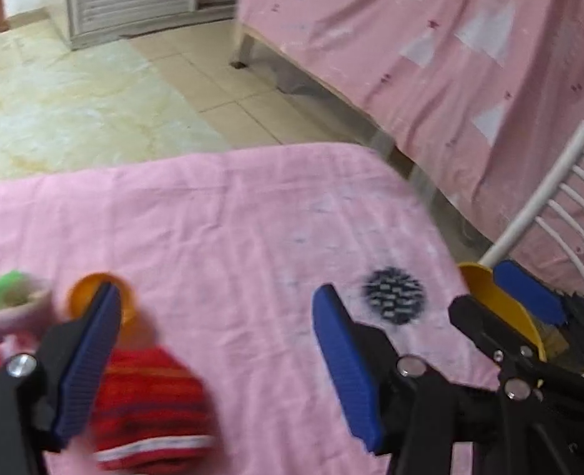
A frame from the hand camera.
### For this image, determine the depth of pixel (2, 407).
About 5.3 cm

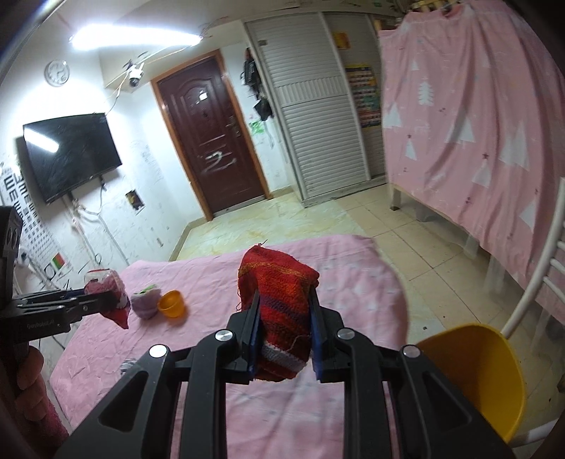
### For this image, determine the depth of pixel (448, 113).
About 76.7 cm

